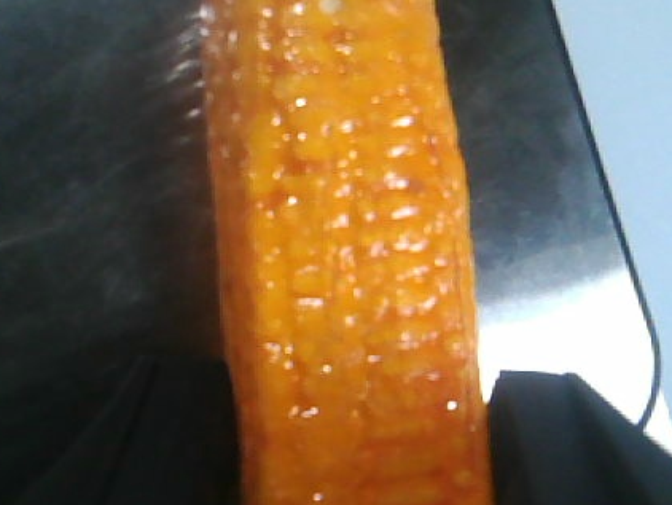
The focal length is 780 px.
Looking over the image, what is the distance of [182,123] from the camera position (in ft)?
0.447

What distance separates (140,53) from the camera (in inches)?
5.31

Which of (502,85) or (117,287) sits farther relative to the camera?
(502,85)

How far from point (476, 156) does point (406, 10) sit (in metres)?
0.052

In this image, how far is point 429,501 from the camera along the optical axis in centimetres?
9.6

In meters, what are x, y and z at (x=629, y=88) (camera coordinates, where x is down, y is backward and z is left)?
(-0.043, -0.205, -0.078)

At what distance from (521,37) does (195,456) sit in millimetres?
107

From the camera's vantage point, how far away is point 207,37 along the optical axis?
108 mm

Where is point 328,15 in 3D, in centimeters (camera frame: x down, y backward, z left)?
(-3.1, -10.1, 0.1)

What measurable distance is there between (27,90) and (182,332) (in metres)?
0.047

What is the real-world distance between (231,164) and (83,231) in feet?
0.136

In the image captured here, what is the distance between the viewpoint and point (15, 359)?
5.03 inches

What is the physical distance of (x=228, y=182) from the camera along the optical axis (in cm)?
10.3

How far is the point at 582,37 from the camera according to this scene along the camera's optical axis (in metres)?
0.201

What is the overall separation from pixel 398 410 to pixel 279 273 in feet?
0.074

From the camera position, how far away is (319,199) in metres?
0.098

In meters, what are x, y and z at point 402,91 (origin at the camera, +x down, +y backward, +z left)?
(-0.021, -0.102, -0.009)

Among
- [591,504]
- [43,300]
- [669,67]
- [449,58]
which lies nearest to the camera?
[591,504]

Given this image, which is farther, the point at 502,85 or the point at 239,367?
the point at 502,85

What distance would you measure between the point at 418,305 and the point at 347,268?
0.033ft

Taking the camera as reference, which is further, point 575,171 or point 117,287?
point 575,171

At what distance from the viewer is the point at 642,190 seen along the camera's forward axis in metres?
0.204

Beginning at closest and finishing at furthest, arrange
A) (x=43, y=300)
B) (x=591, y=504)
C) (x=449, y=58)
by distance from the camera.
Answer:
(x=591, y=504) → (x=43, y=300) → (x=449, y=58)
